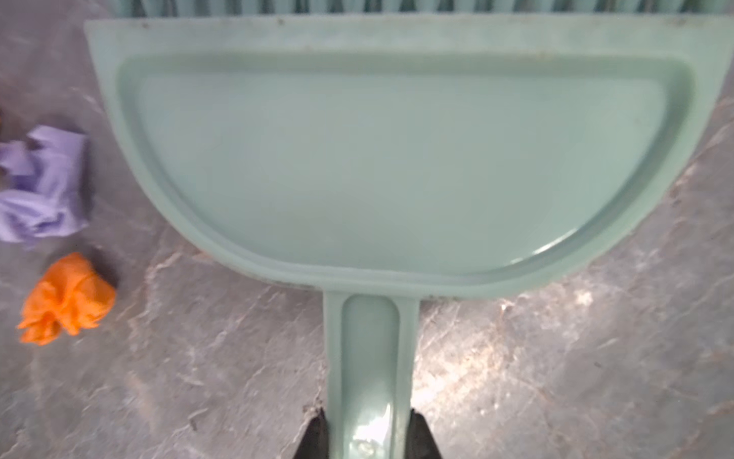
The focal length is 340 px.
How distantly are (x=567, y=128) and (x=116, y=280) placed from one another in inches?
5.83

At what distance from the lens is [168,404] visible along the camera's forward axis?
135 millimetres

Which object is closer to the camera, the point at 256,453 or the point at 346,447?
the point at 346,447

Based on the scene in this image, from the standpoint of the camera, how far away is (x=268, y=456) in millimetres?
135

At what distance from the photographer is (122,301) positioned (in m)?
0.126

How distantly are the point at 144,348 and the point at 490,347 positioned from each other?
0.424 feet

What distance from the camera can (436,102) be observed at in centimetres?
7.1

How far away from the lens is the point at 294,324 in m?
0.120

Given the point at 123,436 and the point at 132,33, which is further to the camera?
the point at 123,436

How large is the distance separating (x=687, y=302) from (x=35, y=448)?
261mm

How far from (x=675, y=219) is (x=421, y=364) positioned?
3.44 inches

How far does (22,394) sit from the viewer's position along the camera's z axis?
5.56 inches

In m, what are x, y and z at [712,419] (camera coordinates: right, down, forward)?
(0.116, 0.060, 0.114)

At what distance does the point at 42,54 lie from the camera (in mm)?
108

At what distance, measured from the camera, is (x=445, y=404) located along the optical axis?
0.400 feet

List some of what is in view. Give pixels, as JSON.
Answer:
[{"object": "mint-green brush", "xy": [397, 159]}]

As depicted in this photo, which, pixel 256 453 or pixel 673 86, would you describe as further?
pixel 256 453

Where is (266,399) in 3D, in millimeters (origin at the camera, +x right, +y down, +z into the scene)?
(-39, 62, 129)
